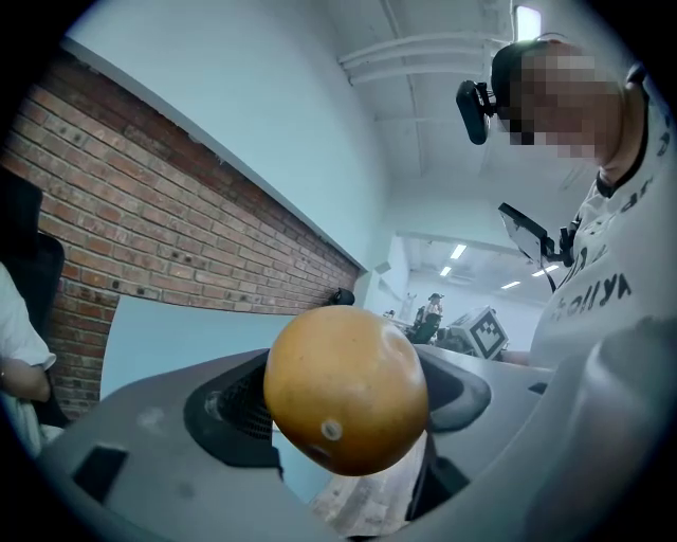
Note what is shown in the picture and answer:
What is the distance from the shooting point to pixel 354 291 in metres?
2.129

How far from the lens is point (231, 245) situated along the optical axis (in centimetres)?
72.0

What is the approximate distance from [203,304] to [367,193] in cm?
174.9

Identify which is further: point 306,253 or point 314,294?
point 314,294

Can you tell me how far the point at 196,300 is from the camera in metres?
0.600

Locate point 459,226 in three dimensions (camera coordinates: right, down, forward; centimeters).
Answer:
(158.3, -59.4, 179.9)

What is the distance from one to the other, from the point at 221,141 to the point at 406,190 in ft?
8.120

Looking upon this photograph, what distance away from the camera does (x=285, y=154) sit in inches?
28.22

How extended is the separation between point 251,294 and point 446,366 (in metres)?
0.995

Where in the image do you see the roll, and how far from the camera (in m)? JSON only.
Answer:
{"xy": [346, 386], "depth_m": 0.056}

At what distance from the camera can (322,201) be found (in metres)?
1.066

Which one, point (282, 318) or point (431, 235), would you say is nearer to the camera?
point (282, 318)

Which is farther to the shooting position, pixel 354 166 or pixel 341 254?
pixel 341 254

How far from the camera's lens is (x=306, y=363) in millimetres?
63

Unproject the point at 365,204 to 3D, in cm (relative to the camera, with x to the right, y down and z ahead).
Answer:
(27.6, -72.4, 167.2)

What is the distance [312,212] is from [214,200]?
0.580 meters

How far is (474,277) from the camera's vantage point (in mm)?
4693

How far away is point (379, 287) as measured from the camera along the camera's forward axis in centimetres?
289.7
